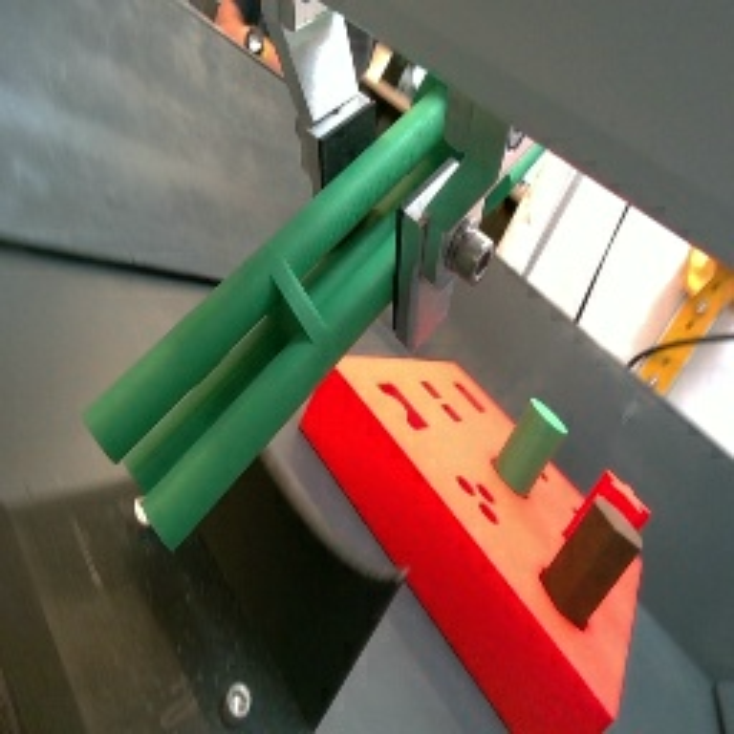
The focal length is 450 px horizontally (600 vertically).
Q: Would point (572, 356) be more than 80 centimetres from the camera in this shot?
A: Nope
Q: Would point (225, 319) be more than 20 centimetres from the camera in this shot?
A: Nope
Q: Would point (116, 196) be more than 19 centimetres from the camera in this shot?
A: Yep
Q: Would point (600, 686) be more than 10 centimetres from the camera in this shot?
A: Yep
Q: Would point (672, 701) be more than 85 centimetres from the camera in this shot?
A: Nope
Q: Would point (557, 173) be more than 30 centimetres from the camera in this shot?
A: Yep
